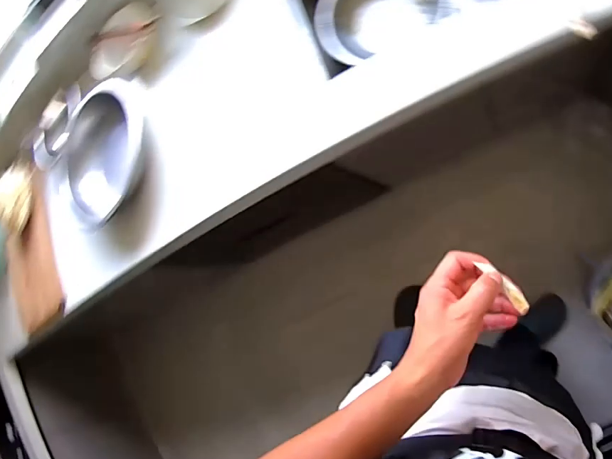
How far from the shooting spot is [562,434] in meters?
0.39

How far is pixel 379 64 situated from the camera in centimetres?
74.1

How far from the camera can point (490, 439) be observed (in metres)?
0.38

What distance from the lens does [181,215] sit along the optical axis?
0.88 m

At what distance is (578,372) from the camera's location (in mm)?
1080

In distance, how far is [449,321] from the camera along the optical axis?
14.09 inches

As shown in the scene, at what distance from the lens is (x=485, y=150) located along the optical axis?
119.3cm

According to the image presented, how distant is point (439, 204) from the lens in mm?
1320

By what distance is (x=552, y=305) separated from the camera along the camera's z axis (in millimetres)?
1142
